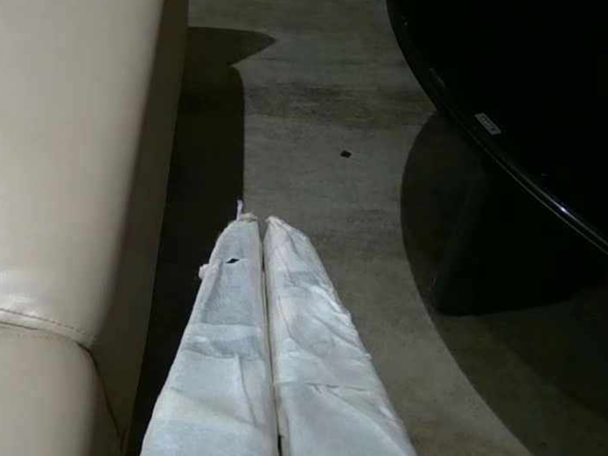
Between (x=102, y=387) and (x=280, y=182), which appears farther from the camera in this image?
(x=280, y=182)

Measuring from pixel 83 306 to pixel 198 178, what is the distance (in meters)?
0.662

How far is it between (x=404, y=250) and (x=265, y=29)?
0.651m

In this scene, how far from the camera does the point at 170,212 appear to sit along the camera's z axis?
92.2 centimetres

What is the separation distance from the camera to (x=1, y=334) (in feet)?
1.006

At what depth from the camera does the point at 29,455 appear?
268 millimetres

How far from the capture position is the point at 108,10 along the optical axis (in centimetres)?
51.8

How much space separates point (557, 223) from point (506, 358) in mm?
462

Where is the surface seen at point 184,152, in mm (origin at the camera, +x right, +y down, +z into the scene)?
(-220, -135, 1016)

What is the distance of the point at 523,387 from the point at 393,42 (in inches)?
31.83

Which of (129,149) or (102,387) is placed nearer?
(102,387)

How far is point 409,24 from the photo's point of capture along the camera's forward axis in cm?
57.0

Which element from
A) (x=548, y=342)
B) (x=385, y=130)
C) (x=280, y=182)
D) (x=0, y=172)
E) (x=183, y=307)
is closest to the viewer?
(x=0, y=172)

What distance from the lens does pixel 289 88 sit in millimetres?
1179

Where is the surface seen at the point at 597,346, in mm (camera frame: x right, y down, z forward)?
(417, 174, 890)

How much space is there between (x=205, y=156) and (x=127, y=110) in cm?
57.3

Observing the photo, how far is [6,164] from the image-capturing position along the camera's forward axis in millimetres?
383

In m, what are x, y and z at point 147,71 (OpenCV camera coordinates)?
(-0.140, -0.139, 0.496)

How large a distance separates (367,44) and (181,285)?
754 millimetres

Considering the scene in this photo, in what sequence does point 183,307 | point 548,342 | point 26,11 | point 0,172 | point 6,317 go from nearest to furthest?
point 6,317 → point 0,172 → point 26,11 → point 183,307 → point 548,342

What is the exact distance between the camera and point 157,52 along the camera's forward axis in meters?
0.542

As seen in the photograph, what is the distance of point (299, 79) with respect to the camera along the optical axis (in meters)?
1.204
